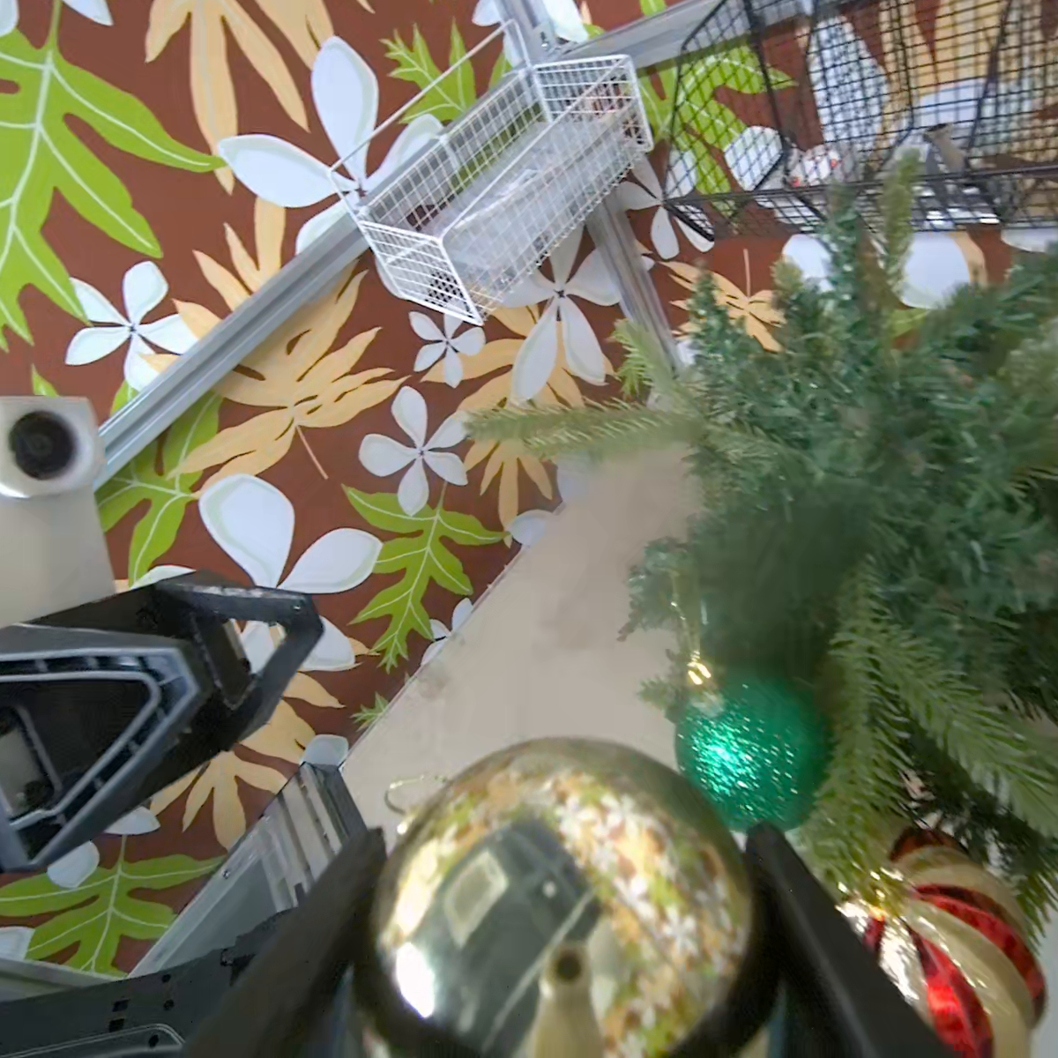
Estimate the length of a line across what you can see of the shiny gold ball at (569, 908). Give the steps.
Actual size ≈ 4.1 cm
Opposite edges: (413, 819), (725, 997)
Size in pixels = √((725 - 413)² + (997 - 819)²) = 359 px
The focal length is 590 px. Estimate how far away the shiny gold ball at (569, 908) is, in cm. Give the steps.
Distance from the camera = focal length × actual size / size in pixels = 590 × 4.1 / 359 = 6.7 cm
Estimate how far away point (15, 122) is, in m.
0.442
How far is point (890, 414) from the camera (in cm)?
18.7
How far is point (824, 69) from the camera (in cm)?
47.5
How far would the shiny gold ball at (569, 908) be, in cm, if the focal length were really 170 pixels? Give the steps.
Distance from the camera = focal length × actual size / size in pixels = 170 × 4.1 / 359 = 1.9 cm
